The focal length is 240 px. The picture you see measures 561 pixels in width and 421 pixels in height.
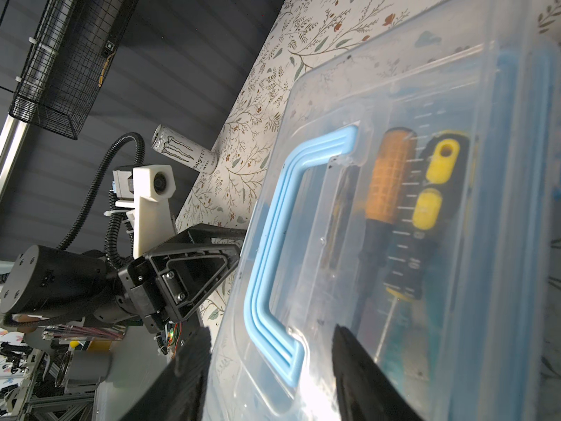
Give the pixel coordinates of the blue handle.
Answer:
[264,237]

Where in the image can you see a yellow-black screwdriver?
[432,189]

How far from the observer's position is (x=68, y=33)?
44.9 cm

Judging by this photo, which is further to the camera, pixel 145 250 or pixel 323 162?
pixel 145 250

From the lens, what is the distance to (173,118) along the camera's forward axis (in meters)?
0.614

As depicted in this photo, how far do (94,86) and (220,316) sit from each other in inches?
18.25

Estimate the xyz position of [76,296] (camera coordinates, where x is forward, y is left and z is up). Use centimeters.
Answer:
(22.2, 19.6, -7.7)

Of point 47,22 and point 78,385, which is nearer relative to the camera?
point 47,22

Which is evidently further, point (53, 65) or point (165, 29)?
point (165, 29)

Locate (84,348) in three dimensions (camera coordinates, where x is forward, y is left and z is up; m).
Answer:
(0.704, 0.597, -0.392)

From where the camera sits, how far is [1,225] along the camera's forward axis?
53.0cm

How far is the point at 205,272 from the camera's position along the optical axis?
21.8 centimetres

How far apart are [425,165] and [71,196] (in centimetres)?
75.3

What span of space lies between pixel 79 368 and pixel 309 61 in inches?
36.89

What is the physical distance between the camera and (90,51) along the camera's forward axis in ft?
1.552

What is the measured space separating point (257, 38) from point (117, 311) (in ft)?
2.215

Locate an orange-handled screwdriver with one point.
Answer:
(391, 174)

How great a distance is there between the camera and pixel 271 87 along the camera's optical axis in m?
0.500

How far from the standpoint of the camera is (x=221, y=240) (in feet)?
0.841

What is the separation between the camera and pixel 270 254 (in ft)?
0.521
